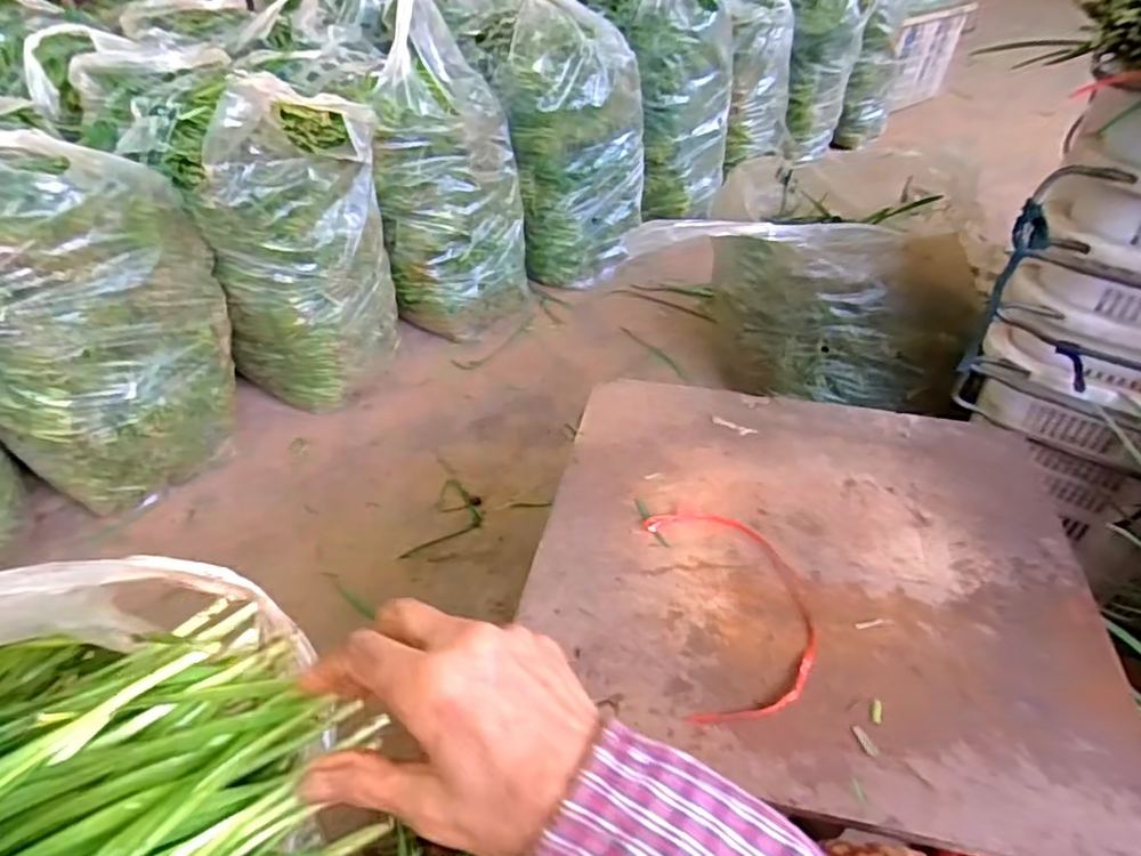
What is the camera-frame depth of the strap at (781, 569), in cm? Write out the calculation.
Edge pixels: (709, 513), (760, 717)
Real size parallel to the image plane: about 16.4 cm
Size in the image = sqrt((760 - 709)^2 + (717 - 513)^2) = 210 px
Focal length: about 700 px
Depth = focal length * real size / size in the image = 700 * 16.4 / 210 = 54.7 cm
